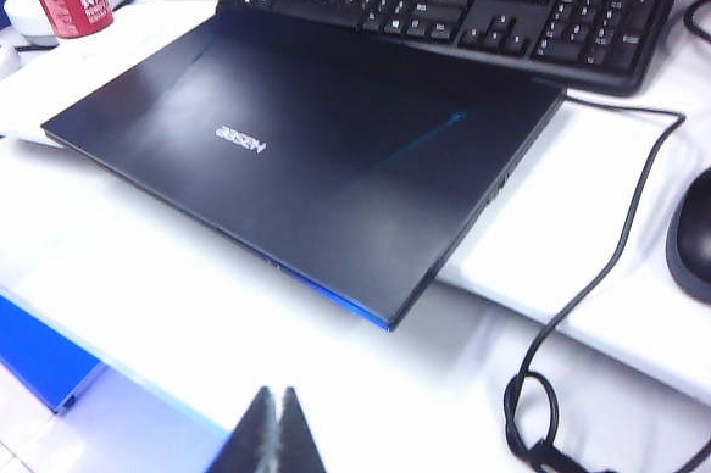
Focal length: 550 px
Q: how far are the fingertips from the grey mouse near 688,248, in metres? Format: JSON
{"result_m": 0.279}

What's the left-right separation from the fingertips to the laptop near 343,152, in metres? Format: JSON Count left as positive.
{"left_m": -0.014}

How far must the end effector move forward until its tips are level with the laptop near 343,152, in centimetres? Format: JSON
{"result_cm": 27.8}

